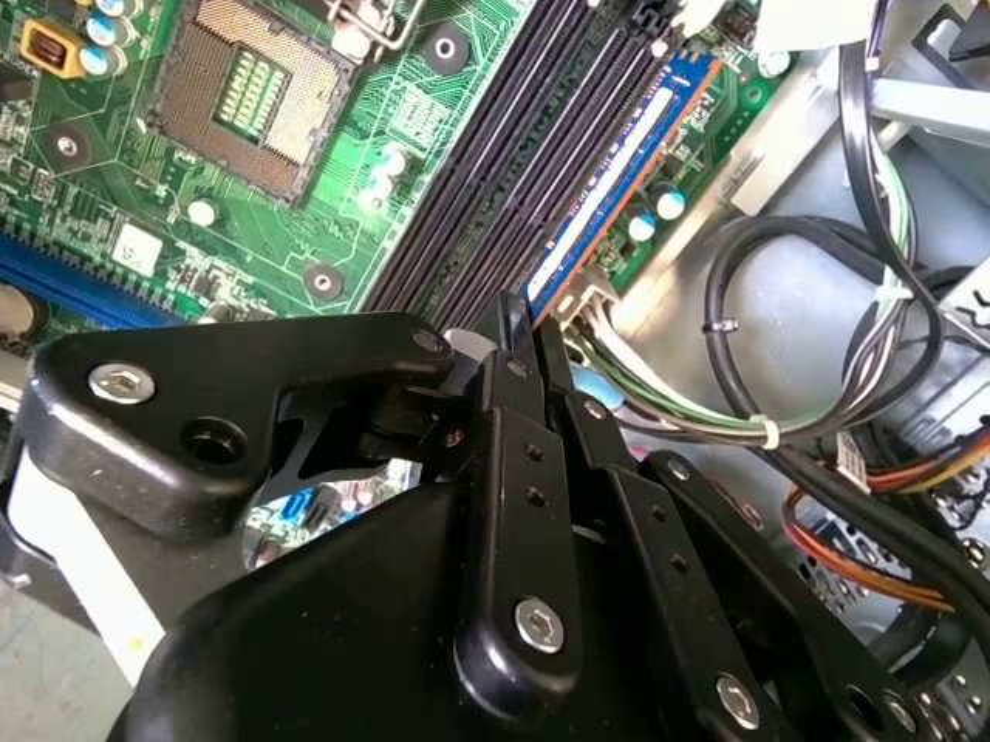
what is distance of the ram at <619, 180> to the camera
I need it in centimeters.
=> 15.7 cm
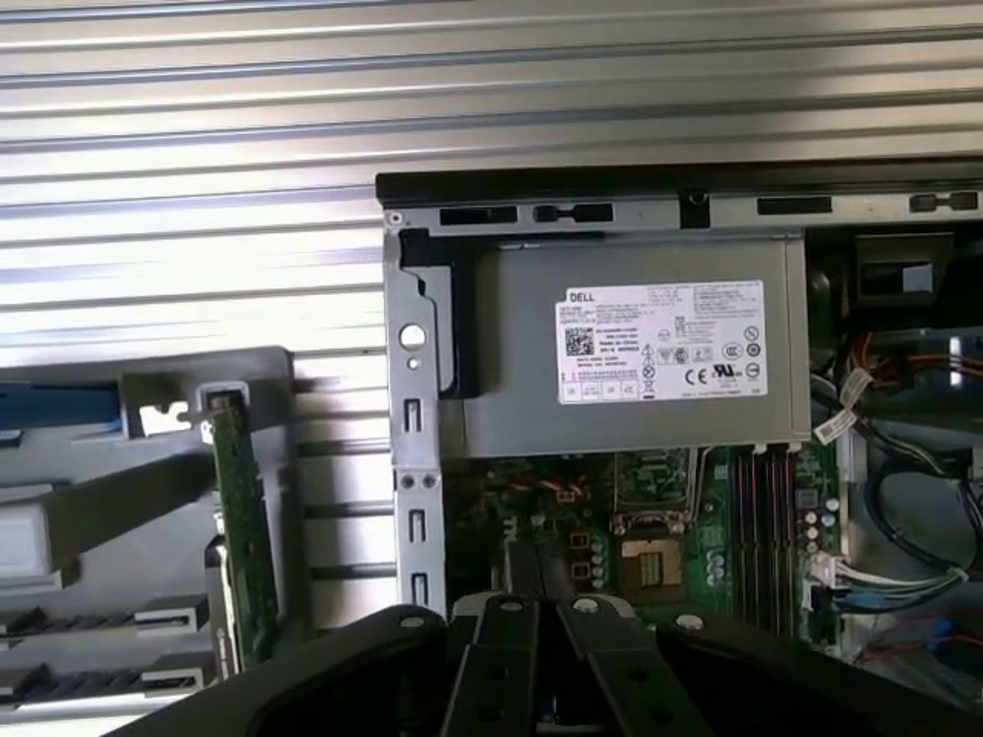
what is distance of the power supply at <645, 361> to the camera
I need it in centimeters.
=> 22.2 cm
